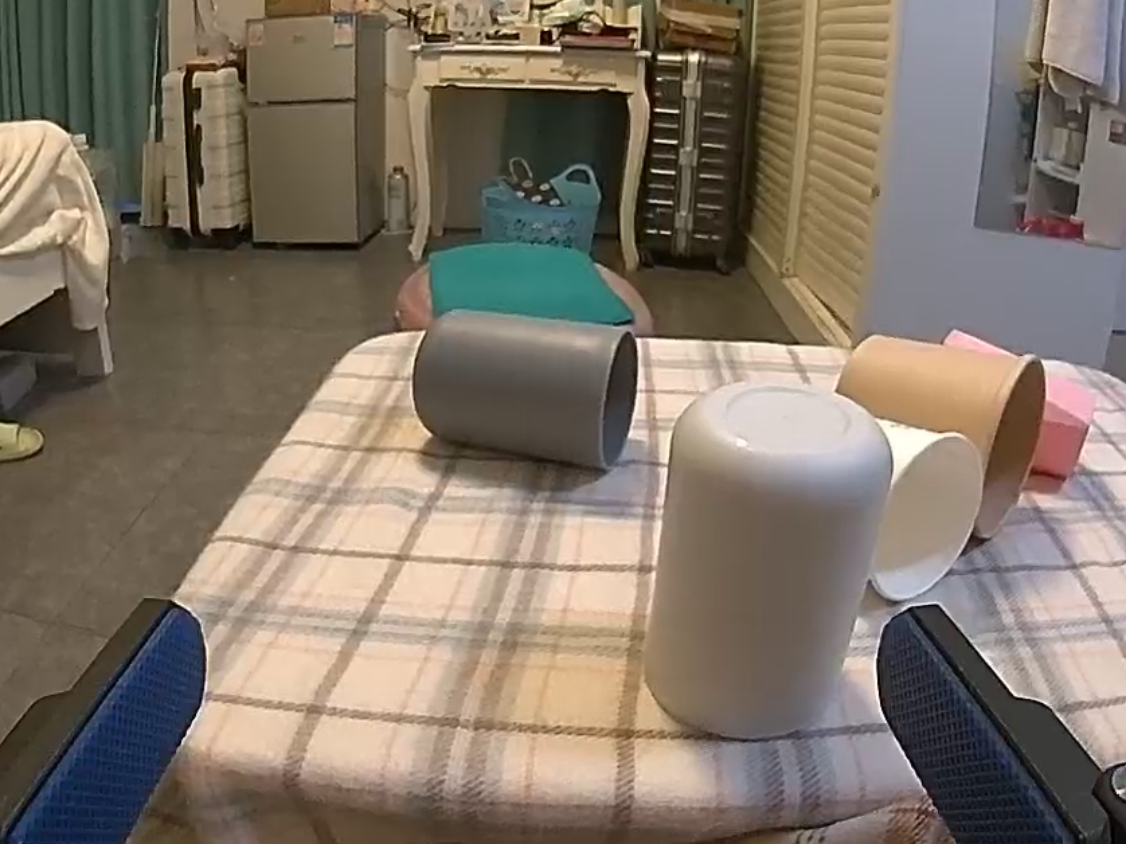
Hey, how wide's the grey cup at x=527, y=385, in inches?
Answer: About 2.6 inches.
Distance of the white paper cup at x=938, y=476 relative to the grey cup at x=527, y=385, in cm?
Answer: About 19.1 centimetres.
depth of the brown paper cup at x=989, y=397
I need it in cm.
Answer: About 32.0 centimetres.
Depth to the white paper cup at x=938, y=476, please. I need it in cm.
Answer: About 30.4 centimetres.
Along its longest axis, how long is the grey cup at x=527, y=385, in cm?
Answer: About 11.7 centimetres.
